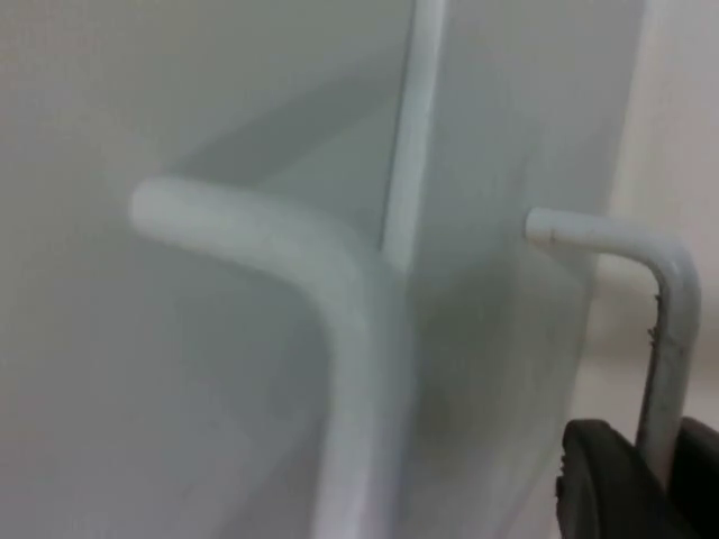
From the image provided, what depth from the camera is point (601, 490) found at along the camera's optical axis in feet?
0.30

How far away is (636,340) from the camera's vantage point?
0.17 meters

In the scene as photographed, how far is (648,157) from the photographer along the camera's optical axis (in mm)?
162

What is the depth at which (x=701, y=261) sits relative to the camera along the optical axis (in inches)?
6.06

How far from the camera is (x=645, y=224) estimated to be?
0.537 feet

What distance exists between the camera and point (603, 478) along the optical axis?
0.10 m

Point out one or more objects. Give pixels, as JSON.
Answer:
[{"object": "white bent-rod handle", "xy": [663, 316]}]

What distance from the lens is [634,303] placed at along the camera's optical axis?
16.6 centimetres

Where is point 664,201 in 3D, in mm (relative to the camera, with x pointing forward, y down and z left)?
(159, -19, -69)

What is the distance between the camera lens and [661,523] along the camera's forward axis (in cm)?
8.4
